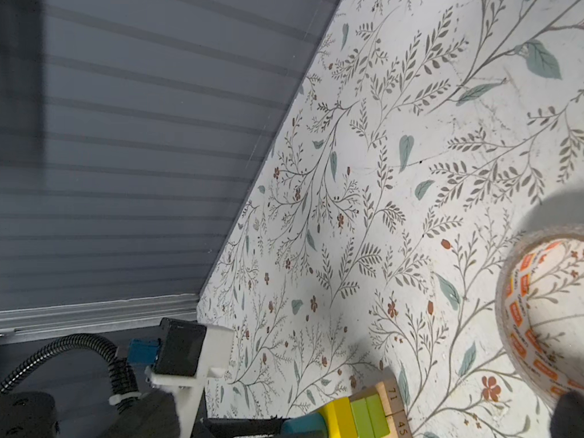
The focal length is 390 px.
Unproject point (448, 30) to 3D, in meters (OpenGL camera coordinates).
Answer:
(0.123, 0.140, -0.278)

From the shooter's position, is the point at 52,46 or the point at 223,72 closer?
the point at 52,46

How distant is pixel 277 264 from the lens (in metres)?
0.561

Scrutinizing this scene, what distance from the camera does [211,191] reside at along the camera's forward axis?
0.715 metres

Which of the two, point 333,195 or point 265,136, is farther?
point 265,136

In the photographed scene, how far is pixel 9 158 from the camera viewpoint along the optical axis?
56.8cm

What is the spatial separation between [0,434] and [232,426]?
141 millimetres

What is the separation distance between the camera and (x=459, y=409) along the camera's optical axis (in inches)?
10.63

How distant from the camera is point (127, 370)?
0.896 feet

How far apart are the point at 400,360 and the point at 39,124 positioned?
0.497m

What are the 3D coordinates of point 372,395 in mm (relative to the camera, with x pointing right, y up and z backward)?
(69, -139, -326)

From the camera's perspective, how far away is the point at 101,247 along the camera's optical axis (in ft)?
2.537

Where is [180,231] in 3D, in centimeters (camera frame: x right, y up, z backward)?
(-20.2, -2.0, -79.3)

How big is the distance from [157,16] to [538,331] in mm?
462

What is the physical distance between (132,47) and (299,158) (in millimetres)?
221

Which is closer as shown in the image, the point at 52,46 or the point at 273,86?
the point at 52,46

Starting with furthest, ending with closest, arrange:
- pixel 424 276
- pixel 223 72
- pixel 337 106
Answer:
pixel 223 72
pixel 337 106
pixel 424 276

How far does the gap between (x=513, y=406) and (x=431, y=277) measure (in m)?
0.099

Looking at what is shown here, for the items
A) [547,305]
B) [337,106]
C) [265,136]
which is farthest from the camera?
[265,136]

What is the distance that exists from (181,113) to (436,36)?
0.376 m

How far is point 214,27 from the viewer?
465 mm

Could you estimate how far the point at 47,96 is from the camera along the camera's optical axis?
50.4 cm

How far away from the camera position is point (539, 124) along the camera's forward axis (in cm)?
21.1
